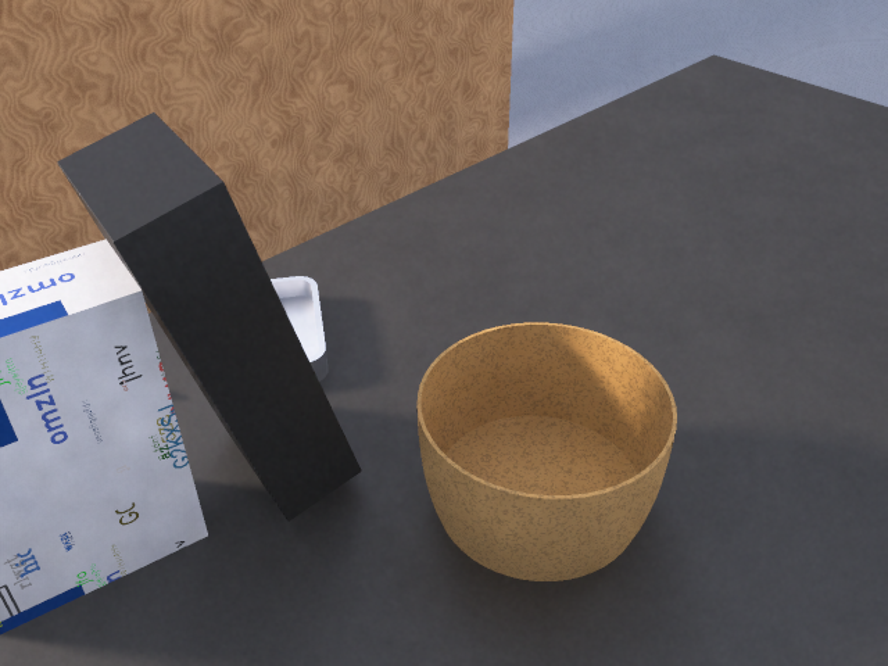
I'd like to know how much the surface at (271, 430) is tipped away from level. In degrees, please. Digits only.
90
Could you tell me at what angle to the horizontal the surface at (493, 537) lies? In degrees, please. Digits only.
84
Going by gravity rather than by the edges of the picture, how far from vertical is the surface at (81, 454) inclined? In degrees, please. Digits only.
0
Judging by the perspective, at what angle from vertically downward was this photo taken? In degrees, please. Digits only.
52
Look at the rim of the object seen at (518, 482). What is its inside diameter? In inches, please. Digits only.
5
